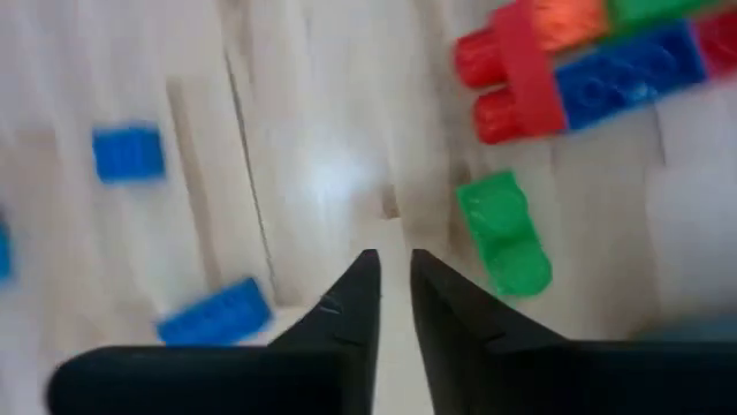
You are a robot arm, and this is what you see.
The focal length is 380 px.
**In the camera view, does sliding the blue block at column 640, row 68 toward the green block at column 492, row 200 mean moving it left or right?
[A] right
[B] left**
B

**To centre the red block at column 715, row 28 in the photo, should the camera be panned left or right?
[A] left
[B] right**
B

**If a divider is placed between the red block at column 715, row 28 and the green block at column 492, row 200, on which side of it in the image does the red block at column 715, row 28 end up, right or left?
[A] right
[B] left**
A

